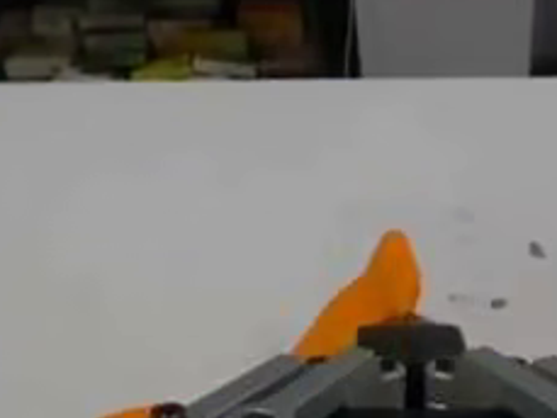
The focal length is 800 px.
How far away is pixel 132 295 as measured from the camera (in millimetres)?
322

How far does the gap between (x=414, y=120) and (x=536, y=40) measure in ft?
4.547

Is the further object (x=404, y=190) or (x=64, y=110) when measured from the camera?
(x=64, y=110)

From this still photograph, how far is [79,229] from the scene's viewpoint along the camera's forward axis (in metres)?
0.356

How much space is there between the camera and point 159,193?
36.6 centimetres

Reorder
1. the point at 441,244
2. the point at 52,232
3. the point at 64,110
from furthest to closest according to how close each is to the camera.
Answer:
the point at 64,110, the point at 52,232, the point at 441,244

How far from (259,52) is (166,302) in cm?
138.1

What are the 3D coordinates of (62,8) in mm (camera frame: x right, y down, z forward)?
(-457, -429, 1724)

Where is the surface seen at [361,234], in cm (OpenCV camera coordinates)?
(3.4, 1.0, 32.6)

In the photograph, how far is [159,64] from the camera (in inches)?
64.87

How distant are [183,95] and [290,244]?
0.132 m

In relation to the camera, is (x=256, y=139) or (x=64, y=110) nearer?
(x=256, y=139)

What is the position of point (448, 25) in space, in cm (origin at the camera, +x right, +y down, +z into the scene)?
(28.7, -30.9, 130.2)

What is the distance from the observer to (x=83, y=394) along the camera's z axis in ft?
0.953

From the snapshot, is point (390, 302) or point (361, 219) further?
point (361, 219)

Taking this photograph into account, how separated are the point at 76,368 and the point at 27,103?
19.0 cm

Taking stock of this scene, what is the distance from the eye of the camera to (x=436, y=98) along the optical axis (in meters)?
0.388

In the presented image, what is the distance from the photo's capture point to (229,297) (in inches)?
12.29

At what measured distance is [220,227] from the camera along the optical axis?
34.3 cm

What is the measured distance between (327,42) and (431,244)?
1219 mm

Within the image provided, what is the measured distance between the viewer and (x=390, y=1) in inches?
50.77

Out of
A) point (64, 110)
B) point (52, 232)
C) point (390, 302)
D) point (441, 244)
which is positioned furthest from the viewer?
point (64, 110)

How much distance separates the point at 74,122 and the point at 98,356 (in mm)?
157
